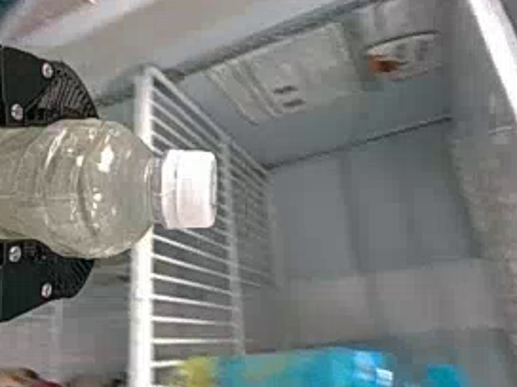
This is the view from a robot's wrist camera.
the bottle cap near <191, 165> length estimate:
0.028 meters.
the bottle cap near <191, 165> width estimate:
0.020 meters.
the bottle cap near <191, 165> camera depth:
0.153 meters.
